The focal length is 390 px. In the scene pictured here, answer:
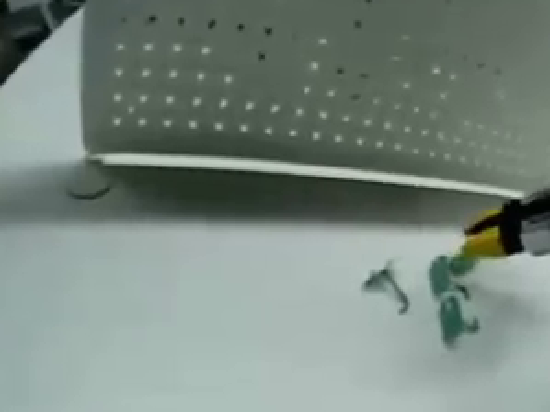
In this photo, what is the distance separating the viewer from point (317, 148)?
1.388 feet

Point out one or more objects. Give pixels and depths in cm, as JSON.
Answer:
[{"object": "green hooks", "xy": [453, 298], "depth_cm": 31.6}, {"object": "plate", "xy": [355, 0], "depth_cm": 31.4}, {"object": "counter", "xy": [170, 350], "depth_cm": 25.3}]

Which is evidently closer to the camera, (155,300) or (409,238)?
(155,300)

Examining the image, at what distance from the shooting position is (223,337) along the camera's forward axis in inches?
10.62

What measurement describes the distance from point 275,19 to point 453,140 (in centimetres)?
26.7

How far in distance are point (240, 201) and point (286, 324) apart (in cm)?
14.1

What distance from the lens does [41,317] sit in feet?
0.81

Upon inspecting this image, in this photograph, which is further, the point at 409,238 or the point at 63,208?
the point at 409,238

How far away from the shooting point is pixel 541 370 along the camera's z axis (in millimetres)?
286

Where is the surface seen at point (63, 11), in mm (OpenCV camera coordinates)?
(-1132, -994, 1613)

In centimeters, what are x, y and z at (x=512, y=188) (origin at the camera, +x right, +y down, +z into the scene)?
(36.2, -3.5, 52.4)

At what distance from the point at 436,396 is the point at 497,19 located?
376 mm

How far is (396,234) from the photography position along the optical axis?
0.40 m

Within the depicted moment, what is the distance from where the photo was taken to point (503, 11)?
1.067ft

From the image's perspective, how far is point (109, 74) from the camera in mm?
324

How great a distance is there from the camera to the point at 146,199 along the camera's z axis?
1.185 feet

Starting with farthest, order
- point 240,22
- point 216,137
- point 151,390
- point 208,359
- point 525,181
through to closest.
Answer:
point 525,181
point 216,137
point 240,22
point 208,359
point 151,390

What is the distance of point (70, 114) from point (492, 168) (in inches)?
22.44
